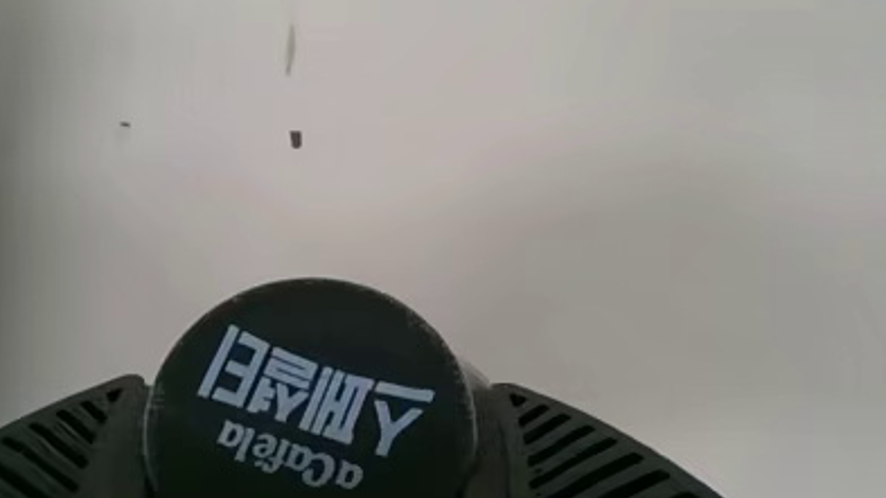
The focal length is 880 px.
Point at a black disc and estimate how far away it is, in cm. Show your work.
Location: (314, 413)
Edge pixels: (154, 396), (461, 492)
Apparent size = sqrt((461 - 154)**2 + (492 - 396)**2) = 322 px
Actual size ~ 3.9 cm
Distance from the camera = focal length * actual size / apparent size = 880 * 3.9 / 322 = 10.7 cm
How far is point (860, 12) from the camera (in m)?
0.328
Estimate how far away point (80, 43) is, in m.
0.311
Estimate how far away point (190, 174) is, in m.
0.298
